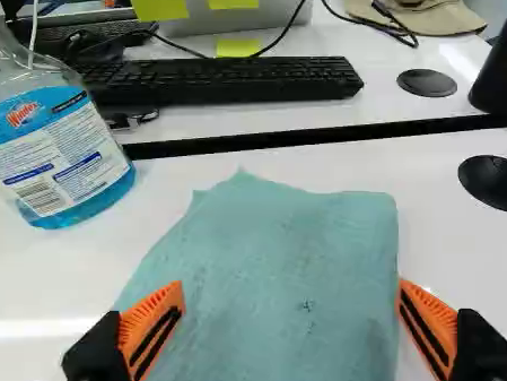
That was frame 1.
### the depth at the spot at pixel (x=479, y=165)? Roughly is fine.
281 mm

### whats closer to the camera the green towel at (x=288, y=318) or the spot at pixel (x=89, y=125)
The green towel at (x=288, y=318)

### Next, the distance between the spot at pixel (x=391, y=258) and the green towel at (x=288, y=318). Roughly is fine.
96 mm

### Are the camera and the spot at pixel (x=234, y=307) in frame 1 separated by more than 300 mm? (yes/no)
No

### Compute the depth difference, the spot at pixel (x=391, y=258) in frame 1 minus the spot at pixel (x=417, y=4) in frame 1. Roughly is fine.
-378 mm

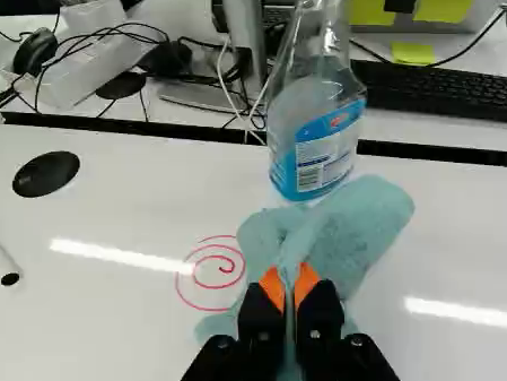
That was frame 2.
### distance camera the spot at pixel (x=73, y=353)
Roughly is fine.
244 mm

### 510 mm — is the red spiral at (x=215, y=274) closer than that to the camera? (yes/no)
Yes

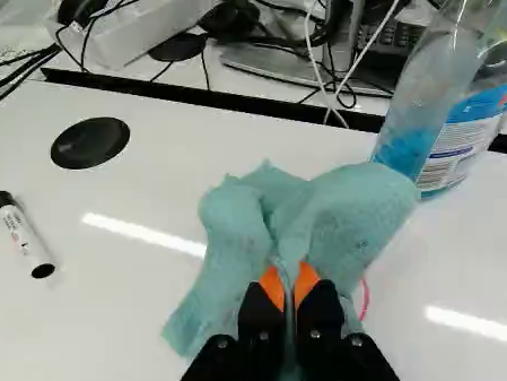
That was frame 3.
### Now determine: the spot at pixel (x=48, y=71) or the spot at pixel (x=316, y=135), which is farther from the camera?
The spot at pixel (x=48, y=71)

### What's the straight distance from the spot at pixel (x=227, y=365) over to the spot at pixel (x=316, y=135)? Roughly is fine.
264 mm

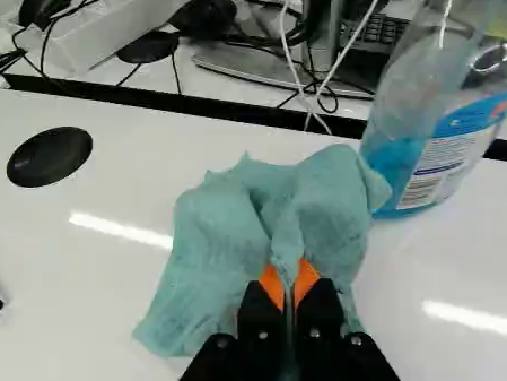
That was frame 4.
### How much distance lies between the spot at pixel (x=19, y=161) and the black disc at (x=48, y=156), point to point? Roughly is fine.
31 mm

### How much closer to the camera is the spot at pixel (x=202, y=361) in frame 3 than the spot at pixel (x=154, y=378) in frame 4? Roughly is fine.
60 mm

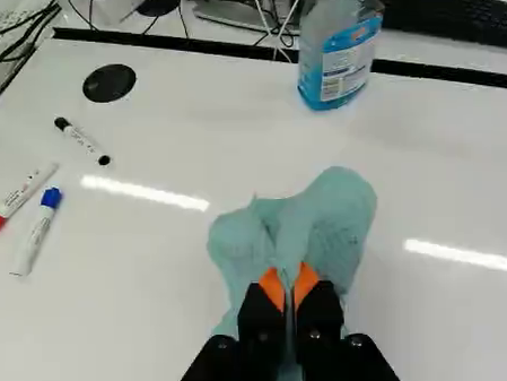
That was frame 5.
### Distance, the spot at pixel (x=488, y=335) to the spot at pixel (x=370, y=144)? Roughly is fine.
272 mm

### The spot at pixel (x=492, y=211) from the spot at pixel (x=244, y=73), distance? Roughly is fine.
421 mm

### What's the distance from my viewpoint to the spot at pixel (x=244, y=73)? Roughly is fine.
482 mm

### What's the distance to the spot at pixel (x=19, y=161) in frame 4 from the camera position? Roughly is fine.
316 mm

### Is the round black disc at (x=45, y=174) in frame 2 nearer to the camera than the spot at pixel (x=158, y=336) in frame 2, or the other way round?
The spot at pixel (x=158, y=336) in frame 2

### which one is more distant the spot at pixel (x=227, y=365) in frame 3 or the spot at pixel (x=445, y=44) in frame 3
The spot at pixel (x=445, y=44) in frame 3

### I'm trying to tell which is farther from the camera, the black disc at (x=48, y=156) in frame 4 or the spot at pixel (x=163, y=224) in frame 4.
The black disc at (x=48, y=156) in frame 4

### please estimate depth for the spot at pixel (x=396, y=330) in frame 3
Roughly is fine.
176 mm

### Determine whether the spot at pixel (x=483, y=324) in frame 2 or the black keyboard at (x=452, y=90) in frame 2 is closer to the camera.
The spot at pixel (x=483, y=324) in frame 2

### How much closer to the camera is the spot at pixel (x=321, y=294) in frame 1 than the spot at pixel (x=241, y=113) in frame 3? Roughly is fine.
170 mm

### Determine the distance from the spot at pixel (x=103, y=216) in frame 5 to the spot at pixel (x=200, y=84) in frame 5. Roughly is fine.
257 mm

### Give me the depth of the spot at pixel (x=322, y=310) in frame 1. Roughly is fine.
176 mm

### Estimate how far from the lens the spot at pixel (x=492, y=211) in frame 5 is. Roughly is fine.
303 mm

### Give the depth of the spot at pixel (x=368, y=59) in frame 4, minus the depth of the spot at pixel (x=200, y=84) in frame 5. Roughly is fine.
-161 mm

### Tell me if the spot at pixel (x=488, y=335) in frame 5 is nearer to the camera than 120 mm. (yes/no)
No

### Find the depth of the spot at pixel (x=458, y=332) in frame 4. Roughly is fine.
162 mm

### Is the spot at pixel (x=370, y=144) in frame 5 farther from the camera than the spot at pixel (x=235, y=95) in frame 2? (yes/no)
No

